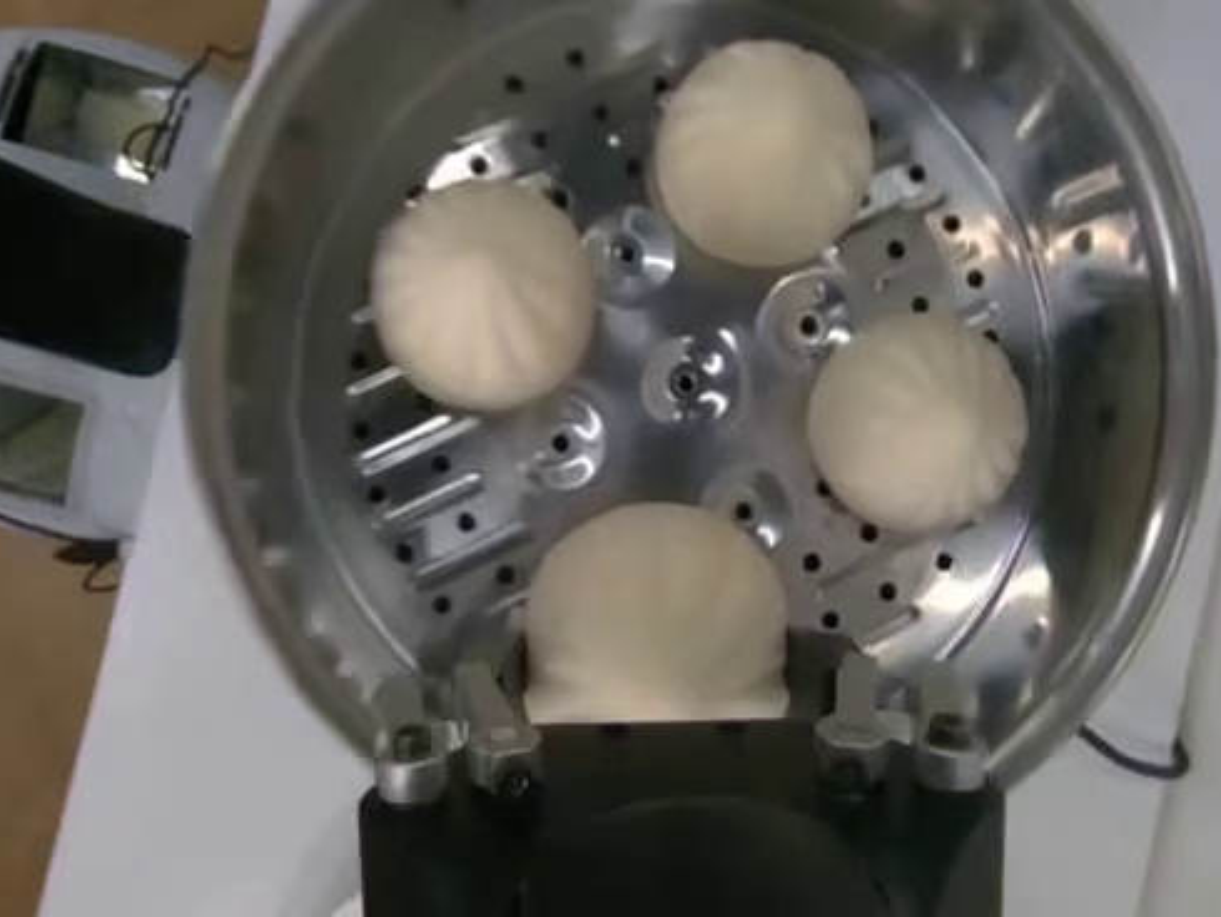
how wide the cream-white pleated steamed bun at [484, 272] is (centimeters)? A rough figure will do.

7 cm

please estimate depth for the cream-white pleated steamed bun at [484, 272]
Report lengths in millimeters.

250 mm

